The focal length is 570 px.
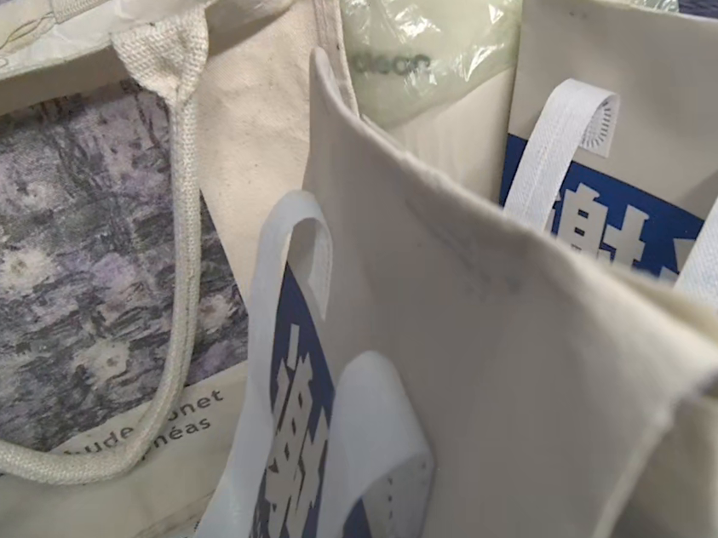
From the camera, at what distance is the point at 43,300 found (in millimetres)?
303

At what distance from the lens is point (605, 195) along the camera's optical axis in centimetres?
27.2

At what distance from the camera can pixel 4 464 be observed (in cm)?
29.1

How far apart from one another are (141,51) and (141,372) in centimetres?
17.6

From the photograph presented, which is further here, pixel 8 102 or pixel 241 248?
pixel 241 248

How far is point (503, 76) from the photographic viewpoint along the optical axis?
297 millimetres

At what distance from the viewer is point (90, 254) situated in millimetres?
306

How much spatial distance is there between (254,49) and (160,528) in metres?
0.274

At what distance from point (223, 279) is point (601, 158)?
211 mm

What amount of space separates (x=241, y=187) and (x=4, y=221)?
11.0 centimetres

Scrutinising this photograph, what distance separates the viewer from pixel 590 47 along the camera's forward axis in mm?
249

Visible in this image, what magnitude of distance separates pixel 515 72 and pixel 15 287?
0.271 meters

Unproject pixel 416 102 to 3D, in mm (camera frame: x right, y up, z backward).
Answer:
(34, 87, -314)

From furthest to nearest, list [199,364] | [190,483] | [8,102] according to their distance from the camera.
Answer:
[190,483]
[199,364]
[8,102]

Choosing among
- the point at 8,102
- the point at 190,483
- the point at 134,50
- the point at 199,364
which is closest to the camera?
the point at 134,50

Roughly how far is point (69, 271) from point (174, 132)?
0.102m

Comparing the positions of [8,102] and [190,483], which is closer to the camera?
[8,102]

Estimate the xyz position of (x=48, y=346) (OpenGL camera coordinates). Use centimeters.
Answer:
(-15.7, -3.6, -31.2)

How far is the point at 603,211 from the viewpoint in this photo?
27.7 centimetres

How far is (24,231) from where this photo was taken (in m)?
0.290

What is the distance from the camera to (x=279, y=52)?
28.5 centimetres

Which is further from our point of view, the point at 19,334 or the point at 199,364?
the point at 199,364

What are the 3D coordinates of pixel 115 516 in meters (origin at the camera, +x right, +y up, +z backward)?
(-0.142, -0.136, -0.362)
